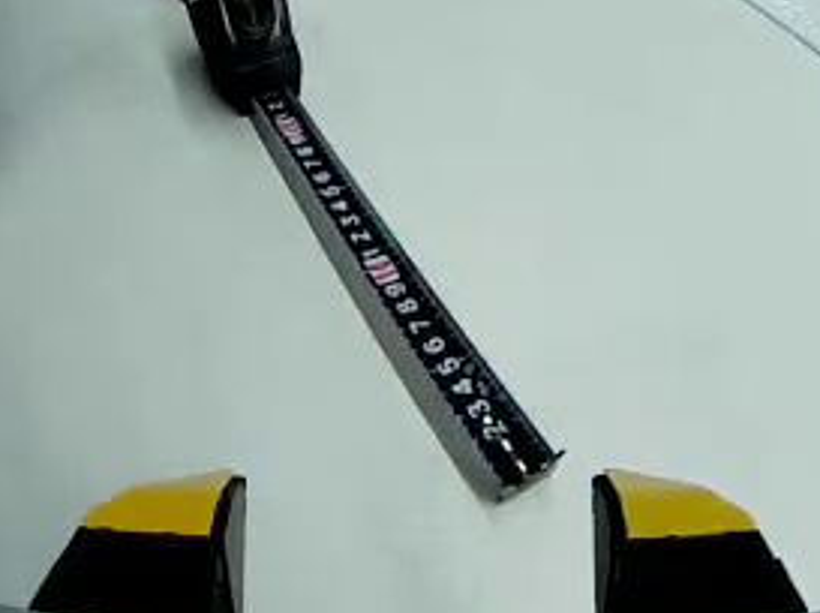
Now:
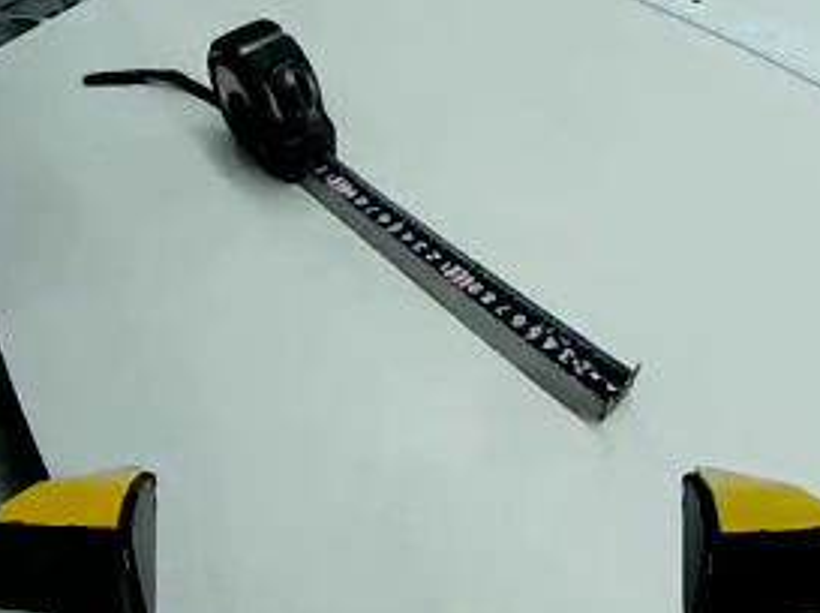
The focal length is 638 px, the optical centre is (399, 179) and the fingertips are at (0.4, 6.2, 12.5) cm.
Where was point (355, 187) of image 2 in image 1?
[305, 133]
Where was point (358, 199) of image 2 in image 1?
[302, 149]
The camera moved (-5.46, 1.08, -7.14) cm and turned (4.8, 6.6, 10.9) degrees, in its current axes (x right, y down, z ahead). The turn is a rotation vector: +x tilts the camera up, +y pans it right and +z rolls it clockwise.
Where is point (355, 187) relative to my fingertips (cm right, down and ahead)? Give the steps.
Same point in image 1: (305, 133)
Lens distortion: small
Without the rotation = (305, 133) rotated by (-4.8, -6.6, -10.9) degrees = (227, 212)
Shift in x = 227 - 355 = -128 px
Pixels from centre = 227 - 399 = -172 px
Depth = (focal length · move right - pixels from centre · move ahead) / shift = (638 · (-5.46) - (-172) · (-7.14)) / (-128) = (-3483.48 - 1228.08) / (-128) = -4711.56 / (-128) = 36.8 cm
Right of the camera = (x - centre x) · depth / focal length = (355 - 399) · 36.8 / 638 = -2.5 cm
Down from the camera = (y - centre y) · depth / focal length = (187 - 179) · 36.8 / 638 = 0.5 cm
Offset = (right, down, depth) - fingertips = (-2.5, 0.5, 36.8) - (0.4, 6.2, 12.5) = (-2.9, -5.7, 24.3) cm
Between the fingers? no
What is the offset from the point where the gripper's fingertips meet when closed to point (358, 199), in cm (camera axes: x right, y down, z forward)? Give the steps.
Same point in image 1: (302, 149)
Lens distortion: small
Without the rotation = (302, 149) rotated by (-4.8, -6.6, -10.9) degrees = (226, 229)
Shift in x = 226 - 358 = -132 px
Pixels from centre = 226 - 399 = -173 px
Depth = (focal length · move right - pixels from centre · move ahead) / shift = (638 · (-5.46) - (-173) · (-7.14)) / (-132) = (-3483.48 - 1235.22) / (-132) = -4718.7 / (-132) = 35.7 cm
Right of the camera = (x - centre x) · depth / focal length = (358 - 399) · 35.7 / 638 = -2.3 cm
Down from the camera = (y - centre y) · depth / focal length = (199 - 179) · 35.7 / 638 = 1.1 cm
Offset = (right, down, depth) - fingertips = (-2.3, 1.1, 35.7) - (0.4, 6.2, 12.5) = (-2.7, -5.1, 23.2) cm
Between the fingers? no
